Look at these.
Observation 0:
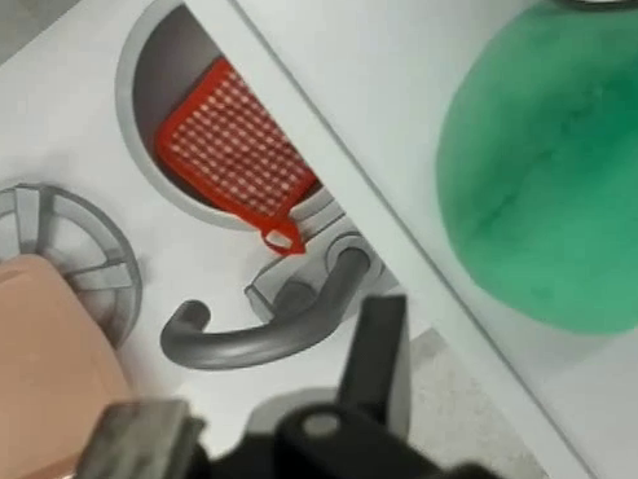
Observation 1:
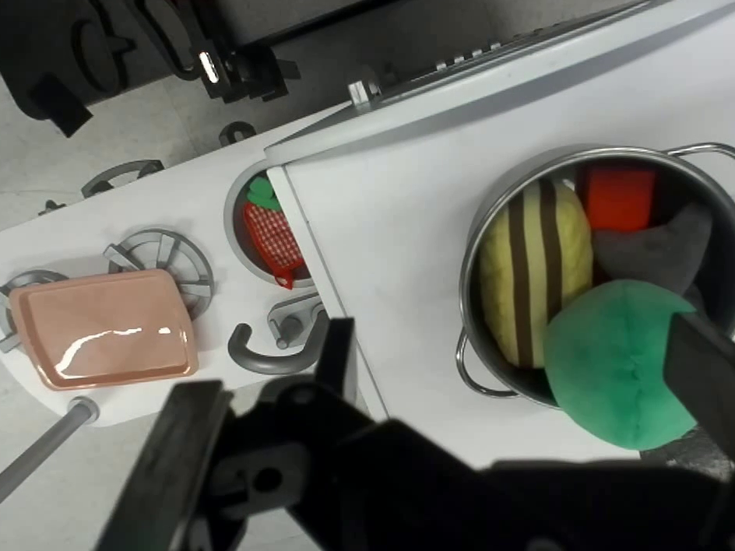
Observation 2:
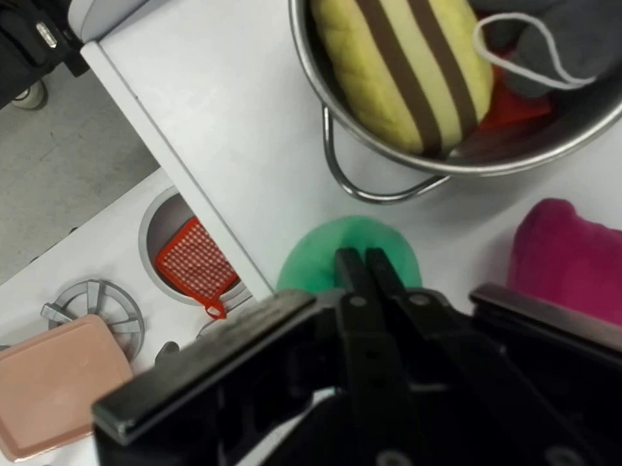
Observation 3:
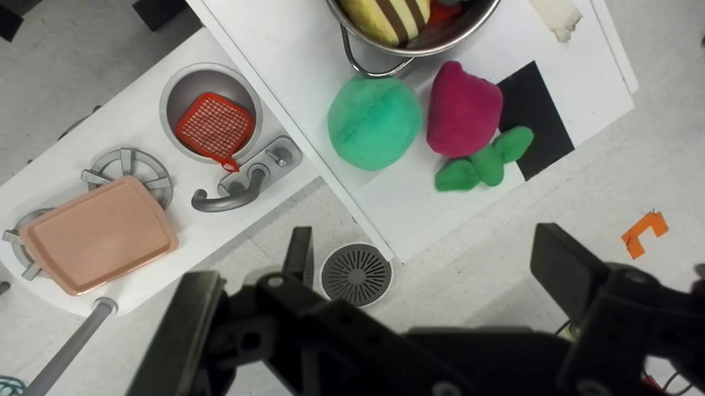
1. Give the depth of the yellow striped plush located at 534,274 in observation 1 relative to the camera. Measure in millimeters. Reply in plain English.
The image puts the yellow striped plush located at 534,274 in observation 1 at a depth of 245 mm.
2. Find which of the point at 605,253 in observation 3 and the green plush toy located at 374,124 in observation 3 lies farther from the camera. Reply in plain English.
When the point at 605,253 in observation 3 and the green plush toy located at 374,124 in observation 3 are compared by camera distance, the farther is the point at 605,253 in observation 3.
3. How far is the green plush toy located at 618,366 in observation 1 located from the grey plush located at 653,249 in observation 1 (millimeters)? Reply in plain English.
Taking depth into account, the green plush toy located at 618,366 in observation 1 and the grey plush located at 653,249 in observation 1 are 63 mm apart.
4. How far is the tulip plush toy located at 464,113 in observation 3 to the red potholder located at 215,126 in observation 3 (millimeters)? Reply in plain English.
The segment joining the tulip plush toy located at 464,113 in observation 3 and the red potholder located at 215,126 in observation 3 has a length of 523 mm.
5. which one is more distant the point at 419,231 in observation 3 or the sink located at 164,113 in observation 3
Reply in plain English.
Between the point at 419,231 in observation 3 and the sink located at 164,113 in observation 3, the one lying at greater depth is the sink located at 164,113 in observation 3.
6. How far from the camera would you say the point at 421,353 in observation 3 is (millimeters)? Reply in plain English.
By my estimate, the point at 421,353 in observation 3 is 78 mm from the camera.
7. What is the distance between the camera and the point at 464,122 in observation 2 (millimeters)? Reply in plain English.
The point at 464,122 in observation 2 appears at a camera distance of 166 mm.
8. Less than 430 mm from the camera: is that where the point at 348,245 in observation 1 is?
Yes
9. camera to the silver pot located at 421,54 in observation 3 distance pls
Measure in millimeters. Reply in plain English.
The range from the camera to the silver pot located at 421,54 in observation 3 is 259 mm.
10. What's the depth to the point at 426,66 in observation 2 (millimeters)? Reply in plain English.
By my estimate, the point at 426,66 in observation 2 is 162 mm from the camera.
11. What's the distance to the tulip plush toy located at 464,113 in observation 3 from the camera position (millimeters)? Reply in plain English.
In camera coordinates, the tulip plush toy located at 464,113 in observation 3 has a depth of 284 mm.
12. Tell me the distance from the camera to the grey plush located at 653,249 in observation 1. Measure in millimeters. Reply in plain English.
The distance between the camera and the grey plush located at 653,249 in observation 1 comes out to 236 mm.
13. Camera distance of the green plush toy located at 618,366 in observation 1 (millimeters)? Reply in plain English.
From where the picture was taken, the green plush toy located at 618,366 in observation 1 is about 203 mm away.
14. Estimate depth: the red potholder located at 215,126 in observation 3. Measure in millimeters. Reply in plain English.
The distance from the camera to the red potholder located at 215,126 in observation 3 is 697 mm.
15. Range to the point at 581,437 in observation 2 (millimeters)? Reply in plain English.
The distance from the camera to the point at 581,437 in observation 2 is 78 mm.
